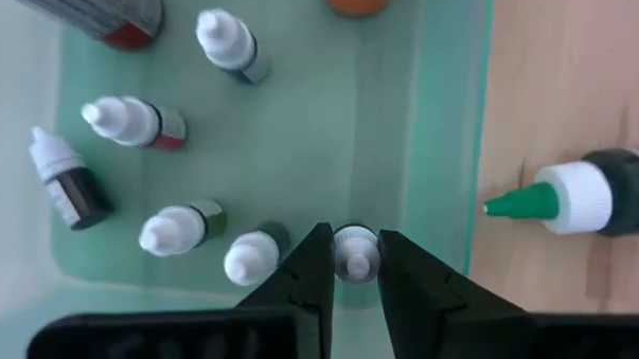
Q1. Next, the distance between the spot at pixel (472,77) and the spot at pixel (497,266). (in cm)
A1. 8.7 cm.

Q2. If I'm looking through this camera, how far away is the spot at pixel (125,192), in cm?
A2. 16.8 cm.

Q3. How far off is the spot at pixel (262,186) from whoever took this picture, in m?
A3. 0.163 m.

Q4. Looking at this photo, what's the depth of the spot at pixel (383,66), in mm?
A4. 157 mm.

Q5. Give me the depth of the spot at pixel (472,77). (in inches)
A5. 6.1 in.

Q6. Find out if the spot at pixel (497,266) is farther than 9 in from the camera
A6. No.

